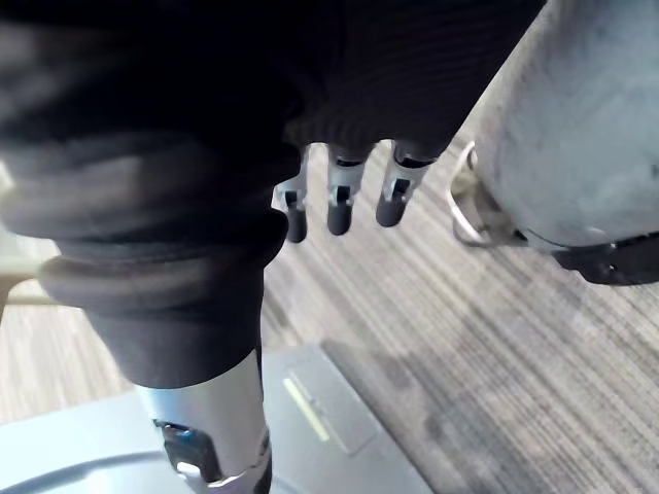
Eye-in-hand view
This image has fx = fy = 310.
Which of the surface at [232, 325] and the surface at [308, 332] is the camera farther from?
surface at [308, 332]
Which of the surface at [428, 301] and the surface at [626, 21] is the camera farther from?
surface at [428, 301]
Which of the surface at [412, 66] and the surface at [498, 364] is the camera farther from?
surface at [498, 364]
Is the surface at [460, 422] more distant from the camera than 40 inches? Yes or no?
no
